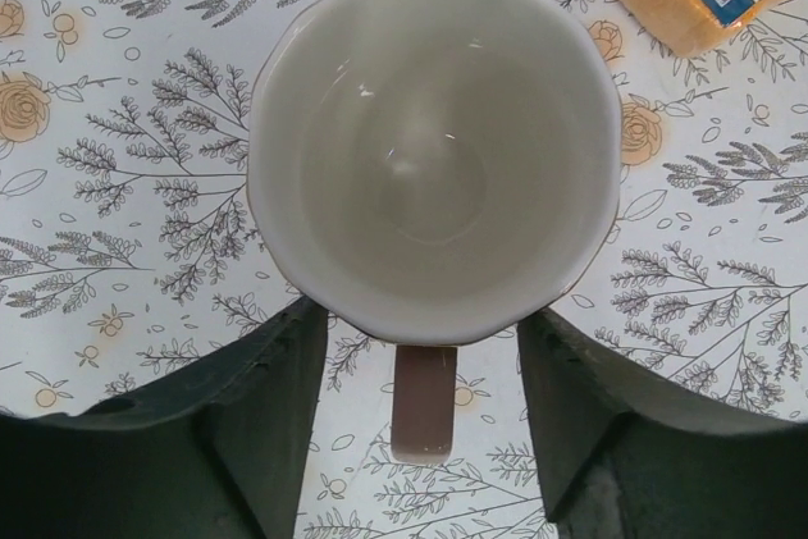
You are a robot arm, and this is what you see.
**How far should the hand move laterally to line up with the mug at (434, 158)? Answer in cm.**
0.4cm right

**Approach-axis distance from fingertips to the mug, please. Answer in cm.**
2.1cm

